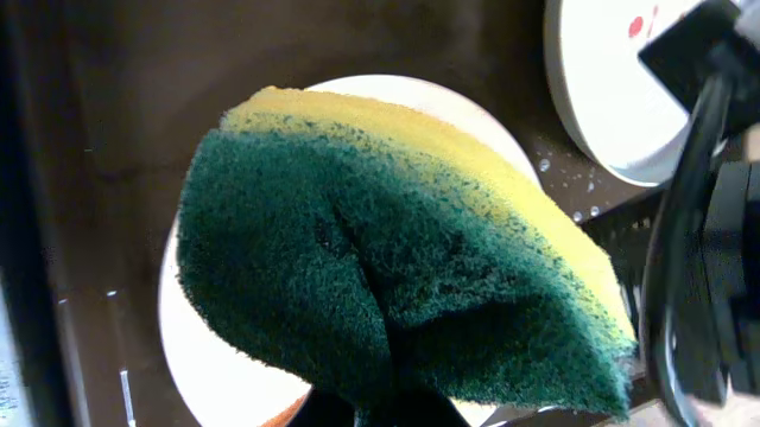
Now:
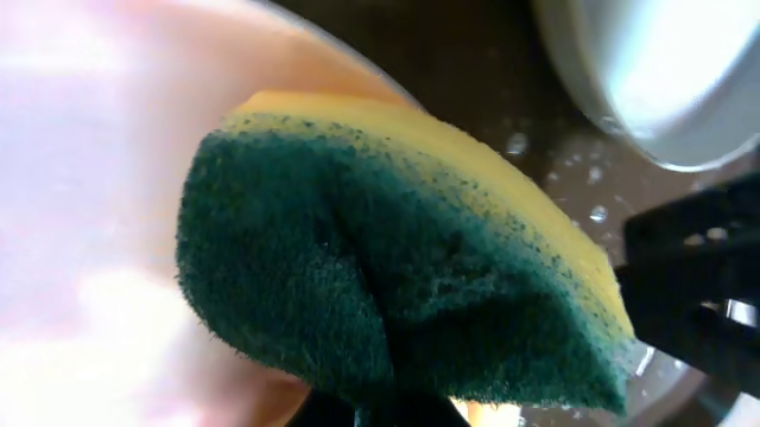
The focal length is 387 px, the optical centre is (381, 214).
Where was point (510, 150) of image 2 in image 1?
[541, 168]
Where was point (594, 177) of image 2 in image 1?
[591, 188]
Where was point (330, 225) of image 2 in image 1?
moved
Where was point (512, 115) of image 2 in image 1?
[542, 151]
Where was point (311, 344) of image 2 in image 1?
moved
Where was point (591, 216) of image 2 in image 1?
[590, 212]
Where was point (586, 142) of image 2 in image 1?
[585, 168]
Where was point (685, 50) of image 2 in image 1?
[646, 120]
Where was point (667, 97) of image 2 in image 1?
[636, 146]
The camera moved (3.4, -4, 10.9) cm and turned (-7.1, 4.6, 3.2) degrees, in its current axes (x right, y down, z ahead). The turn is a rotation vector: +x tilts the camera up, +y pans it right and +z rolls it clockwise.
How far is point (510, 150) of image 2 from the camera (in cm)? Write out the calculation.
In image 1: (541, 168)
Lens distortion: small
Without the rotation = (541, 168) rotated by (7.1, -4.6, -3.2) degrees = (505, 112)
Shift in y = 112 - 150 = -38 px
Pixels from centre = 112 - 214 = -102 px
Depth = (focal length * move down - pixels from centre * move ahead) / shift = (387 * (-4) - (-102) * 10.9) / (-38) = (-1548 - (-1111.8)) / (-38) = -436.2 / (-38) = 11.5 cm
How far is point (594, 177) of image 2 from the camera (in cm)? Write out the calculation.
In image 1: (591, 188)
Lens distortion: small
Without the rotation = (591, 188) rotated by (7.1, -4.6, -3.2) degrees = (553, 130)
Shift in y = 130 - 177 = -47 px
Pixels from centre = 130 - 214 = -84 px
Depth = (focal length * move down - pixels from centre * move ahead) / shift = (387 * (-4) - (-84) * 10.9) / (-47) = (-1548 - (-915.6)) / (-47) = -632.4 / (-47) = 13.5 cm
